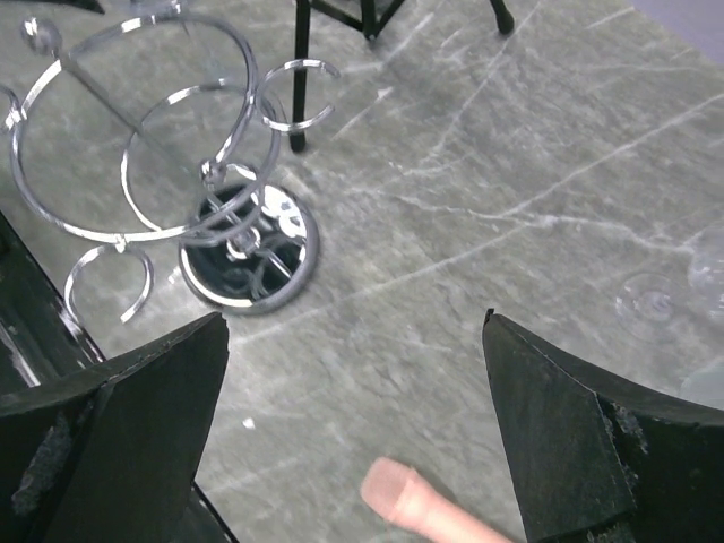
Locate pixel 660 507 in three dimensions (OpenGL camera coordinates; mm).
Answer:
(40, -33, -61)

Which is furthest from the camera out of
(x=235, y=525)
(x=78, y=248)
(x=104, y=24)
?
(x=104, y=24)

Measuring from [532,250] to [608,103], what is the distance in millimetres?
195

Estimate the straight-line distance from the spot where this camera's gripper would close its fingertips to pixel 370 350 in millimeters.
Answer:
296

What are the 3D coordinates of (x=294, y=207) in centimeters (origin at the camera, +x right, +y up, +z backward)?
(-8.0, 6.5, -46.7)

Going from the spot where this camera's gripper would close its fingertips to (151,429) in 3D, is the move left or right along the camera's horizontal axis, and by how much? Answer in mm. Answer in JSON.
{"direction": "left", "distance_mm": 44}

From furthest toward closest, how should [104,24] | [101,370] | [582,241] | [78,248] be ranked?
[104,24]
[78,248]
[582,241]
[101,370]

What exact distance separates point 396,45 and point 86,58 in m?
0.393

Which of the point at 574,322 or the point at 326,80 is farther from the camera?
the point at 326,80

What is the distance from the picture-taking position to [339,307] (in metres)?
0.452

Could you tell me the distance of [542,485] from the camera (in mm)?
98

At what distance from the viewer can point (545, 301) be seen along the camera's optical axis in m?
0.438

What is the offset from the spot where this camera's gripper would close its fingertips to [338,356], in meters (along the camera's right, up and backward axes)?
(-0.026, -0.068, -0.290)

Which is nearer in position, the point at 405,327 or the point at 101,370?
the point at 101,370

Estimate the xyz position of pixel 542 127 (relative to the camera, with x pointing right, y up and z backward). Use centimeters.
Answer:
(18.9, 15.6, -48.7)

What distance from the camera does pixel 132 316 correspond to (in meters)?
0.467

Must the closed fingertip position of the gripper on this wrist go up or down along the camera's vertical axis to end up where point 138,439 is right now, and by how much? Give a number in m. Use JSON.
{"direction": "down", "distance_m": 0.018}

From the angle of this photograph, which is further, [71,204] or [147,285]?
[71,204]

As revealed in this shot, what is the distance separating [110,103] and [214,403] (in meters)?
0.538

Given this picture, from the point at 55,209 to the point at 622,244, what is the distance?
62.1cm

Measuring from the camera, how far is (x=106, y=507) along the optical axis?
82 millimetres

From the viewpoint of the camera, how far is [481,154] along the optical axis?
19.02 inches

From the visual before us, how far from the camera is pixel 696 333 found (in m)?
0.420

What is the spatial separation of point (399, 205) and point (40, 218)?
1.350 feet

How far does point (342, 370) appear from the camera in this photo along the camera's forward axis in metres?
0.436

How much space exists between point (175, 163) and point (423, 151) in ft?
0.926

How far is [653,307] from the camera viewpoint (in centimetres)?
42.9
